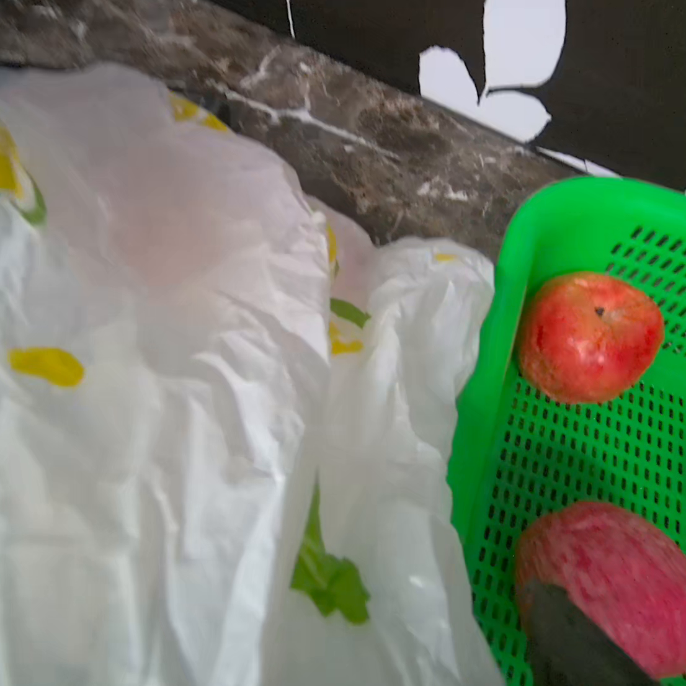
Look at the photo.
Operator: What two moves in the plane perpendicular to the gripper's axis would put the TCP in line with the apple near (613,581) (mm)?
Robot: It's 104 mm right and 56 mm down.
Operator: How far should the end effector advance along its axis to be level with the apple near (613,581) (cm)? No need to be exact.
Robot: 5 cm forward.
